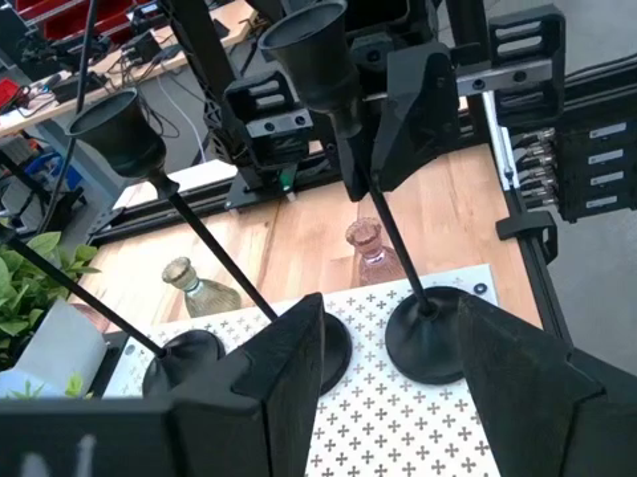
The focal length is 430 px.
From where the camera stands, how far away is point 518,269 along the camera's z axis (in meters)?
0.44

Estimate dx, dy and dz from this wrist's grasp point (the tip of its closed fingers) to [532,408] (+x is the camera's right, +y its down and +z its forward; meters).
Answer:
(0.016, 0.008, -0.041)

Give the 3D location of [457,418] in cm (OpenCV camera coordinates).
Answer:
(7.9, 10.2, 23.6)

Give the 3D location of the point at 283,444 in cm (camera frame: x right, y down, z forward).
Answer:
(-0.5, 3.3, 6.9)

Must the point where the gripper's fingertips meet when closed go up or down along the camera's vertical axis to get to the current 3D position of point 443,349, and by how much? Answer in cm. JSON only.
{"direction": "down", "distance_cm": 4.7}

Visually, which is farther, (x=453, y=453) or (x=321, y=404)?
(x=321, y=404)

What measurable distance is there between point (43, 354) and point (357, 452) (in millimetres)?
253

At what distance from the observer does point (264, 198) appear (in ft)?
2.33

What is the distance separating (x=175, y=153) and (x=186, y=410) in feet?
11.33

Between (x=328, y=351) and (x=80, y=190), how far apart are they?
347.4 centimetres

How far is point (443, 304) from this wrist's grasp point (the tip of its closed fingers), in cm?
17.8

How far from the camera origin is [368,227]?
1.484 ft

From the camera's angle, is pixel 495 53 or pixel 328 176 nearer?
pixel 495 53

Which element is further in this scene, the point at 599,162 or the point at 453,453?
the point at 599,162

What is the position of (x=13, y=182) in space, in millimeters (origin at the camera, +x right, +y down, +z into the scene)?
(-1899, -353, 2848)

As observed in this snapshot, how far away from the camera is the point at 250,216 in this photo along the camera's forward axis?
715 millimetres

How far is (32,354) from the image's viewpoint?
33.5 cm

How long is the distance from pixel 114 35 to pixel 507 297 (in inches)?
98.56

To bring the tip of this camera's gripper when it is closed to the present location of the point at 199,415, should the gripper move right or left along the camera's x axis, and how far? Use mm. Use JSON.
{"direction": "left", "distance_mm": 31}

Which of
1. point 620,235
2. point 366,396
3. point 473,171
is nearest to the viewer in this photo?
point 366,396

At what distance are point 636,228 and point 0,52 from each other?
5.96 m

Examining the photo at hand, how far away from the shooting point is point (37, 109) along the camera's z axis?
87.69 inches

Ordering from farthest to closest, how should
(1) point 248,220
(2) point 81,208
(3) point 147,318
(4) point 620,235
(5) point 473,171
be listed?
(2) point 81,208 > (4) point 620,235 > (1) point 248,220 > (3) point 147,318 > (5) point 473,171

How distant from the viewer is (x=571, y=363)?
6.5 cm

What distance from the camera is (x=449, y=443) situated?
0.23 m

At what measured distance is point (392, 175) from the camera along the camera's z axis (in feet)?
0.62

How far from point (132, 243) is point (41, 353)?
49.6 centimetres
